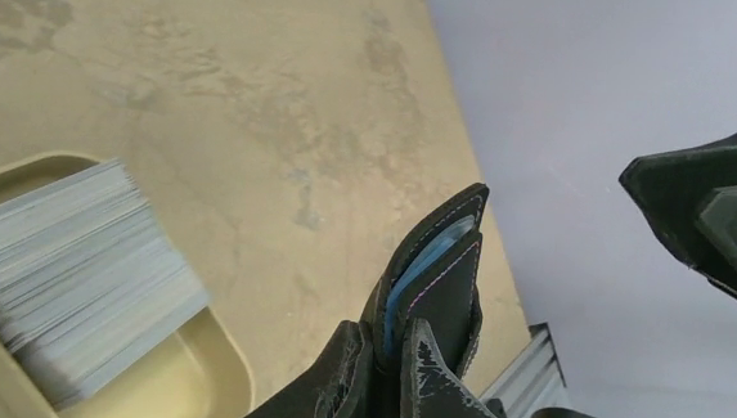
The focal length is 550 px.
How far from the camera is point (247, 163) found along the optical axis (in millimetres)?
445

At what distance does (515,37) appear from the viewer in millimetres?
716

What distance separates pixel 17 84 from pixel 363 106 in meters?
0.322

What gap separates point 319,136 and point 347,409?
449 millimetres

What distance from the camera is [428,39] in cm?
74.5

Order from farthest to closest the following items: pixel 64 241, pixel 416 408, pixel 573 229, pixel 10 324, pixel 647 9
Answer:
pixel 573 229, pixel 647 9, pixel 64 241, pixel 10 324, pixel 416 408

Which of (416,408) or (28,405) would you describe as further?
(28,405)

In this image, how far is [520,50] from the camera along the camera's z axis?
0.714m

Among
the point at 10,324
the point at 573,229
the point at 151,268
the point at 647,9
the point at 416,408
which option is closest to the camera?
the point at 416,408

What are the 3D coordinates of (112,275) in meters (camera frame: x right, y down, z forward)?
(-0.124, 0.033, 0.280)

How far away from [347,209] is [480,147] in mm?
316

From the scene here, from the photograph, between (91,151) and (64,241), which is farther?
(91,151)

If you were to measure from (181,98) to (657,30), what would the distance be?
521mm

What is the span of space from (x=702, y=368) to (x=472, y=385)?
30.1cm

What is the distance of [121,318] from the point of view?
0.910ft

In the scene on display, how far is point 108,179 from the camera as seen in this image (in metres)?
0.293

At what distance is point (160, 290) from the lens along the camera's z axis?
29.6 centimetres

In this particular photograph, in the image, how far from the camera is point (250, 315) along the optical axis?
407mm

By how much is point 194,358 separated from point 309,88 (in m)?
0.271

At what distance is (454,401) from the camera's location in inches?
3.38

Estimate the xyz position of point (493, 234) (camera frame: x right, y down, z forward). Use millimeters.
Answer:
(171, 35, 743)

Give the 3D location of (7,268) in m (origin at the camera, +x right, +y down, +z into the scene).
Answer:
(-0.154, 0.026, 0.248)

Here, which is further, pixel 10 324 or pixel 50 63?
pixel 50 63
